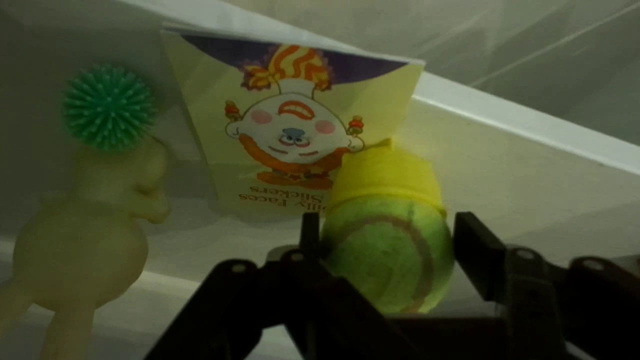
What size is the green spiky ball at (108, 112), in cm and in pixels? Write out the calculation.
Physical span ≈ 3.7 cm
Edges: (101, 149), (118, 67)
Span in the image = √((118 - 101)² + (149 - 67)²) = 84 px
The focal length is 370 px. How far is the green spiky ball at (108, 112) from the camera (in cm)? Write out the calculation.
Depth = focal length · physical span / span in the image = 370 · 3.7 / 84 = 16.3 cm
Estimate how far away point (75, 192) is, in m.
0.18
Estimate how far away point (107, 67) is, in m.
0.16
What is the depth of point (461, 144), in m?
0.18
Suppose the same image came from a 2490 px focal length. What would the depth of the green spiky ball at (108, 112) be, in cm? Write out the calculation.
Depth = focal length · physical span / span in the image = 2490 · 3.7 / 84 = 109.7 cm
